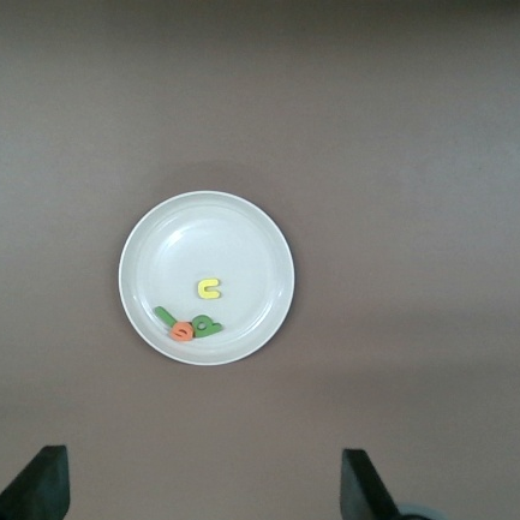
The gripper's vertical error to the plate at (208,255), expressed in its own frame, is 0.056 m up.
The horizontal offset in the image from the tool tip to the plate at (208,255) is 0.022 m left.
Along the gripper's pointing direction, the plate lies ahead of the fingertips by 0.389 m.
